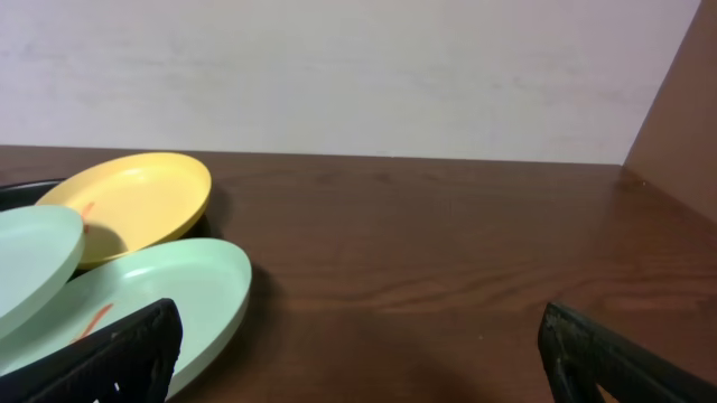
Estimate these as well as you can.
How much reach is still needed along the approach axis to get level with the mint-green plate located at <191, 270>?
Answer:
7.7 in along the approach axis.
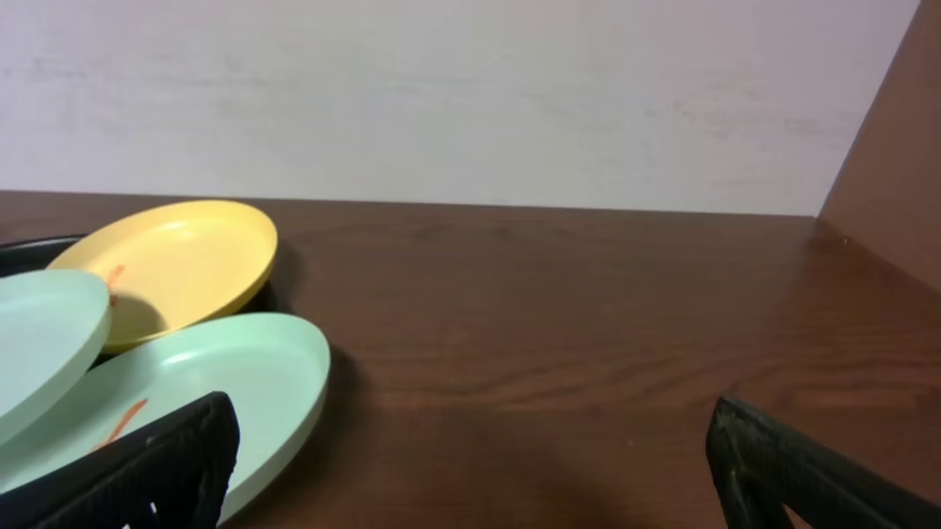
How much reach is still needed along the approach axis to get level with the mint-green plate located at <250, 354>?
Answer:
7.7 in along the approach axis.
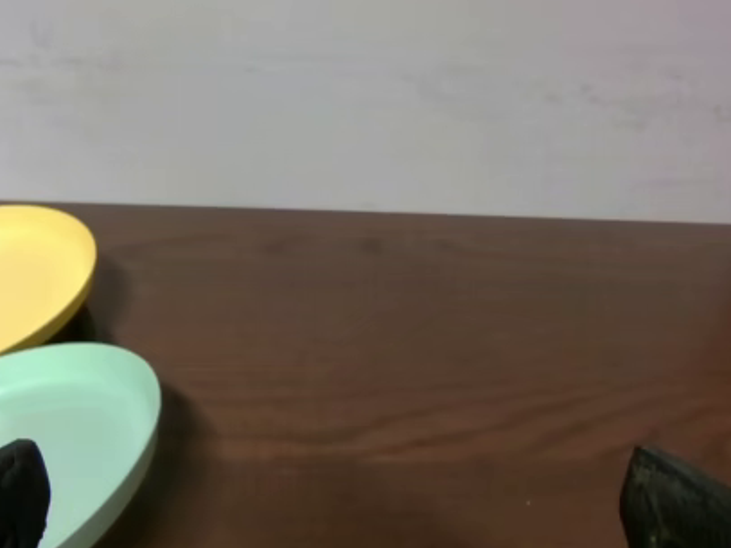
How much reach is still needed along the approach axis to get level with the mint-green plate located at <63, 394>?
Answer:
7.7 in along the approach axis.
